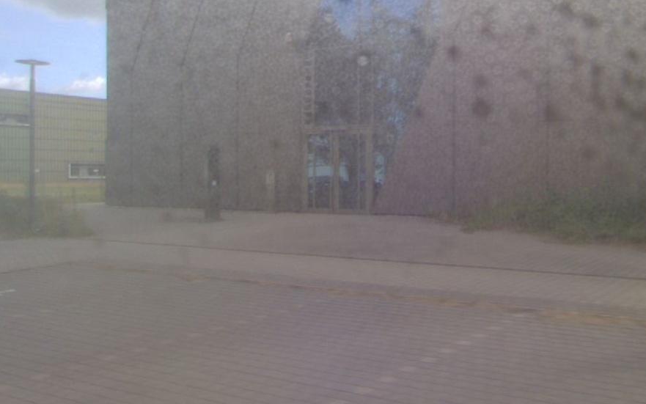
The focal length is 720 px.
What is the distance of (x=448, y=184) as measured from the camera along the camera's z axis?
775 inches

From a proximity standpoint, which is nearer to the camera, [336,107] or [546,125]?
[546,125]

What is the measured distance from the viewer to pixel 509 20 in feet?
60.4

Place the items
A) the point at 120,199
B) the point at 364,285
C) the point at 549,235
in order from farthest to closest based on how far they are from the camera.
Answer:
the point at 120,199 → the point at 549,235 → the point at 364,285

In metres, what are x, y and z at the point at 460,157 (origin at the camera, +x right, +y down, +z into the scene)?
(3.81, -1.18, 19.44)

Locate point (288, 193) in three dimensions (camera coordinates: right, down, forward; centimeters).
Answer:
(-103, -28, 2335)

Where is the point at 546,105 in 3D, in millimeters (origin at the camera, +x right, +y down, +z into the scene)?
(5724, -2379, 17792)

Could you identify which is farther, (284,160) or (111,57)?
(111,57)

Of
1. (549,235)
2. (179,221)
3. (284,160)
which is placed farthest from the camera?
(284,160)

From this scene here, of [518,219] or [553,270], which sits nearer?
[553,270]

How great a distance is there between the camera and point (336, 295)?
9232 millimetres

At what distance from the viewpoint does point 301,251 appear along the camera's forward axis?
1332 cm

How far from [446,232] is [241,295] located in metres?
7.15

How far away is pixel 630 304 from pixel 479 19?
497 inches

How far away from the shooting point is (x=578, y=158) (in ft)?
56.9

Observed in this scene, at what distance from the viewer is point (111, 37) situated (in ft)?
95.1

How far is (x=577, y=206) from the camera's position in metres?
15.1

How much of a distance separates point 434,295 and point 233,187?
16806mm

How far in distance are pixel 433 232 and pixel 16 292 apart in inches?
334

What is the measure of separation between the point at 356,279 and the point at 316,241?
461 cm

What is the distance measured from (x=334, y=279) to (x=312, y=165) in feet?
44.0

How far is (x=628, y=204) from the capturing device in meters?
14.0

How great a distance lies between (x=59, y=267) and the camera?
12474 mm
